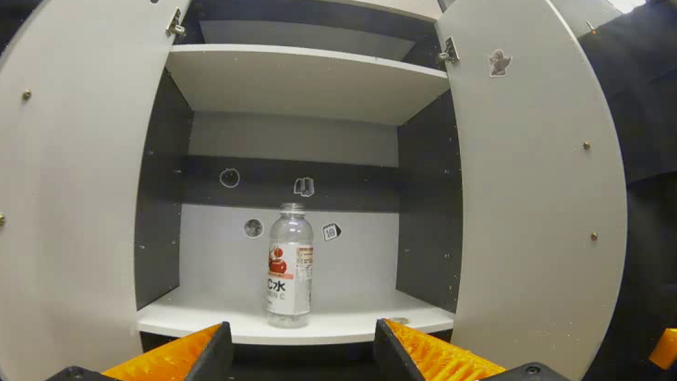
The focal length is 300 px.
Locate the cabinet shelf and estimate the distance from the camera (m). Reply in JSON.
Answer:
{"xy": [352, 324], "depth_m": 0.399}

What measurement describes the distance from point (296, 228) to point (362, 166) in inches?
12.40

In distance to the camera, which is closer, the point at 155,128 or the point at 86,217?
the point at 86,217

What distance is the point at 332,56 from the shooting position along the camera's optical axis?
0.394 m

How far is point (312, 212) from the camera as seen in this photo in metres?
0.610

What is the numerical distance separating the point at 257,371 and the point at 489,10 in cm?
82.6

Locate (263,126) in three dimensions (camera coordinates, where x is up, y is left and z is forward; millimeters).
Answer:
(153, 154, 598)

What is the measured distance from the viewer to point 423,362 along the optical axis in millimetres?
100

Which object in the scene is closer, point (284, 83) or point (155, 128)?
point (155, 128)

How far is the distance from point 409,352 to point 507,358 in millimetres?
281

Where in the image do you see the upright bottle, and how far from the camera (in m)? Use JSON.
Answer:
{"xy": [290, 265], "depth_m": 0.361}

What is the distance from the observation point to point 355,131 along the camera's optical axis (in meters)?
0.649

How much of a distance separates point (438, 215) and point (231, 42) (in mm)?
547

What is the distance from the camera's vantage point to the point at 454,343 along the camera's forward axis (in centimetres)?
37.2

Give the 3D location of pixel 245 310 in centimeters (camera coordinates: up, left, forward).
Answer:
(-22.5, 15.1, 44.1)

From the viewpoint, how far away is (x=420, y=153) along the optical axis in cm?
56.8

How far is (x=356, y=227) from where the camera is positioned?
2.076 ft

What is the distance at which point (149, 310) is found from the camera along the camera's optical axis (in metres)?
0.340

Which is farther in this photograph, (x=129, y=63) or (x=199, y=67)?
(x=199, y=67)
